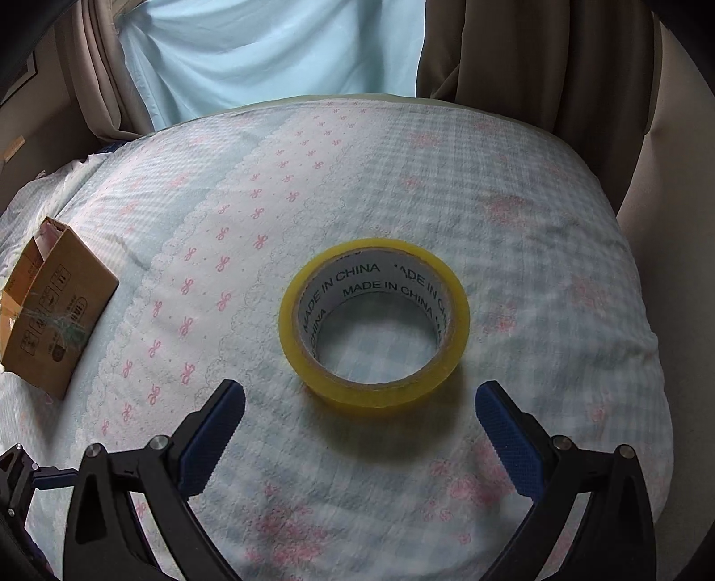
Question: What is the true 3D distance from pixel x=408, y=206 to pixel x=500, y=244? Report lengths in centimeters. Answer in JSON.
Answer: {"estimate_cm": 8.5}

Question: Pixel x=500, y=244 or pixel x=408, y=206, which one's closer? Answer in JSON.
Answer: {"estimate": "pixel x=500, y=244"}

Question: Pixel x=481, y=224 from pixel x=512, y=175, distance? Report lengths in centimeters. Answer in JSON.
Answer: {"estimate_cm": 11.0}

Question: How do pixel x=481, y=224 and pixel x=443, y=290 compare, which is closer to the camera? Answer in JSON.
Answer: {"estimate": "pixel x=443, y=290"}

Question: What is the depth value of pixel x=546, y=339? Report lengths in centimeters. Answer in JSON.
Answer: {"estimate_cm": 14.7}

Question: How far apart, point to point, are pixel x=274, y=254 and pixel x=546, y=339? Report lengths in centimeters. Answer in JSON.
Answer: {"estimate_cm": 20.9}

